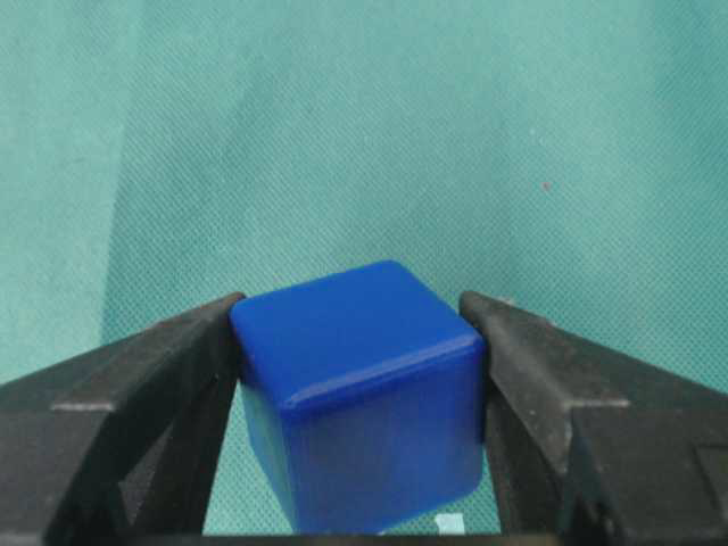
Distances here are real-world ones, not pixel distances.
pixel x=712, y=347 ↔ pixel x=292, y=180 distance: 13.2 cm
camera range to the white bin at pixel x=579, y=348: no white bin visible
blue block (x, y): x=362, y=393
pixel x=390, y=65 distance to camera: 23.2 cm
